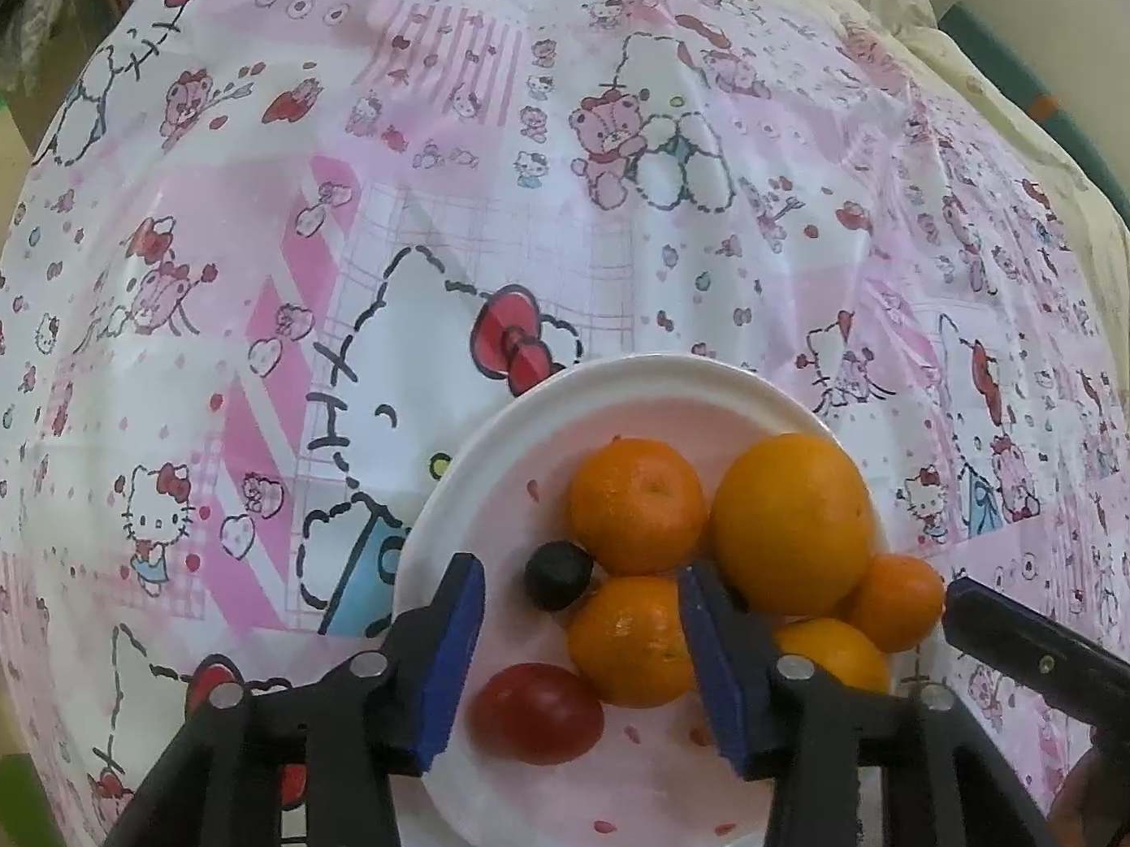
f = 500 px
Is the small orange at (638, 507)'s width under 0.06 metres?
Yep.
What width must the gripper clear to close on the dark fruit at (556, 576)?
Roughly 0.02 metres.
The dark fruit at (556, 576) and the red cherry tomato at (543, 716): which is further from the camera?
The dark fruit.
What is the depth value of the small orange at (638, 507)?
Roughly 0.15 metres.
